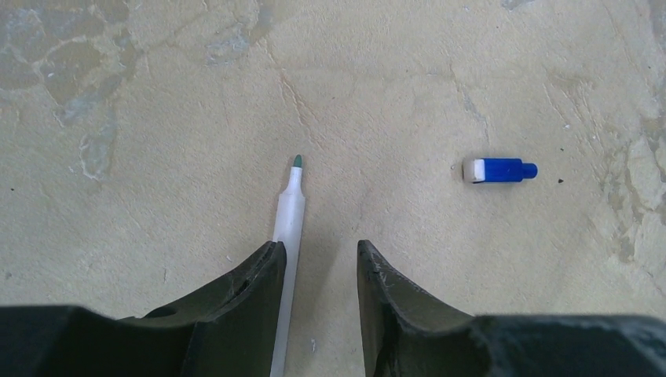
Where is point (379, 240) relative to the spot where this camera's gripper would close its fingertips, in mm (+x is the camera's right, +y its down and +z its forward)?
(29, 1, 26)

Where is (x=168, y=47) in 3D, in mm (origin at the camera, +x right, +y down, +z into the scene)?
(-81, -69, 161)

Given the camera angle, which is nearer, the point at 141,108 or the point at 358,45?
the point at 141,108

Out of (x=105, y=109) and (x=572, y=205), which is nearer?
(x=105, y=109)

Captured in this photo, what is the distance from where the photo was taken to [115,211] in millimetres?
152

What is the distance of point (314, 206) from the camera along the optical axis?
0.17 meters

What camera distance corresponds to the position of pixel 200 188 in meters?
0.16

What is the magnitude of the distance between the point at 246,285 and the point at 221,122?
0.321 ft

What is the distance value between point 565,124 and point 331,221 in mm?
153

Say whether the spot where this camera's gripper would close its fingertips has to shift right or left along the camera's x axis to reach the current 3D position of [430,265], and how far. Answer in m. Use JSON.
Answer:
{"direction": "right", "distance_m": 0.057}

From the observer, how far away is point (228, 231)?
0.16 meters

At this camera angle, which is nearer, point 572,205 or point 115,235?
point 115,235

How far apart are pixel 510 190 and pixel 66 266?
22.4 cm

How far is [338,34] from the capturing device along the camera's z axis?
17.7cm

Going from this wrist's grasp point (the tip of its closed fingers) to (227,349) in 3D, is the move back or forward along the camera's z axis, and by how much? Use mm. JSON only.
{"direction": "back", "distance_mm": 80}

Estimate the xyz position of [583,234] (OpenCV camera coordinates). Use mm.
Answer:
(145, 25, 198)

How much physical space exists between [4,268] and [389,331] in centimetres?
17.2

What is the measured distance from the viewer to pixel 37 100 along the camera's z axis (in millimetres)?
149

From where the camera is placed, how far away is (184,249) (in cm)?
15.7

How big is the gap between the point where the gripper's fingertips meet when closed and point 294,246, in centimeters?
2.1

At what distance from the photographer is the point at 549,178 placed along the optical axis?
196 millimetres

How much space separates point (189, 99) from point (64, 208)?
2.89 inches

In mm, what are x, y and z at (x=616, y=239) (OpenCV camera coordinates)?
(169, 29, 202)

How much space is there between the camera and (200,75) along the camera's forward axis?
0.16 metres
